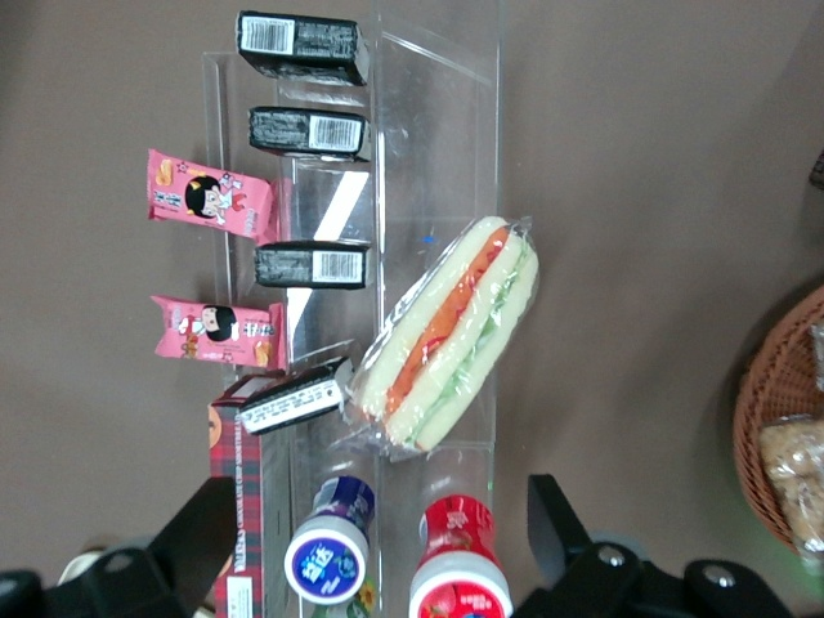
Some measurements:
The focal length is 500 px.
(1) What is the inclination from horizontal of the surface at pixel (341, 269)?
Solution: 2 deg
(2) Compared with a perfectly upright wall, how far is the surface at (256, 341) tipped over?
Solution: 86 deg
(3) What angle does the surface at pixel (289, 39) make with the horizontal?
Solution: 1 deg
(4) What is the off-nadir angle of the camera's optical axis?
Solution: 10 deg
